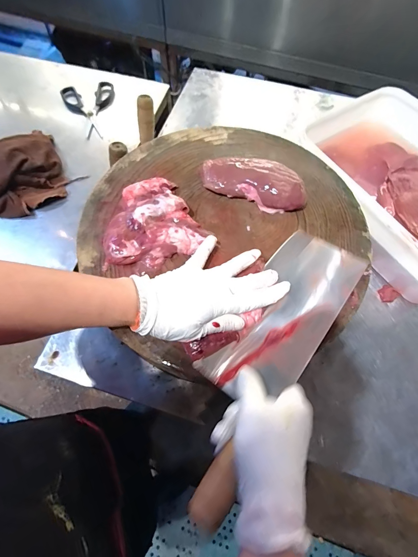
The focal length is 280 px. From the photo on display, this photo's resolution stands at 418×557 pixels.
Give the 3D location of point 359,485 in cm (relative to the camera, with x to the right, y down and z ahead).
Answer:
(53.6, 73.7, 99.4)

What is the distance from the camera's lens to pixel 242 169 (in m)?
0.41

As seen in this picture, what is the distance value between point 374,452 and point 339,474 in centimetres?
86.2

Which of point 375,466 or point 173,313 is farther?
point 375,466

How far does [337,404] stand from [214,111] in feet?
2.23

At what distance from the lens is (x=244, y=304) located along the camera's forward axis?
0.32 m

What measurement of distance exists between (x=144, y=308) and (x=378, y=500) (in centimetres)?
116.7

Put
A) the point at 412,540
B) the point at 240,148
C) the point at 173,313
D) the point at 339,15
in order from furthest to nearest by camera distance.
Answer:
the point at 339,15
the point at 412,540
the point at 240,148
the point at 173,313

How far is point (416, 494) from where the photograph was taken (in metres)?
0.36

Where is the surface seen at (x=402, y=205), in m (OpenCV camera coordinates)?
(0.336, -0.127, 0.485)

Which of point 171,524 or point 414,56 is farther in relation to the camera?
point 414,56

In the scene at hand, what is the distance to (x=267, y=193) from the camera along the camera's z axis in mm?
401

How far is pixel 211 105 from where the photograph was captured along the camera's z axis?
684mm

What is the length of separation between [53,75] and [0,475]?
0.87 meters

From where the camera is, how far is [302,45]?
138.4 cm

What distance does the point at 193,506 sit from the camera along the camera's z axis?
24.5 centimetres

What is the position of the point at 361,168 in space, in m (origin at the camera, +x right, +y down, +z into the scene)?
(0.291, -0.210, 0.532)

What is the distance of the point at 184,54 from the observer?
1138 millimetres

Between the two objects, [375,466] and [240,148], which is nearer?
[375,466]

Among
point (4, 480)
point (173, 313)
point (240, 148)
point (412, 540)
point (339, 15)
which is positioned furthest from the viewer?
point (339, 15)

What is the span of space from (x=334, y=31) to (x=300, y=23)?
0.562 feet

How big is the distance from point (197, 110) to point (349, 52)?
1.25 meters

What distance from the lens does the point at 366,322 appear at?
1.498 feet
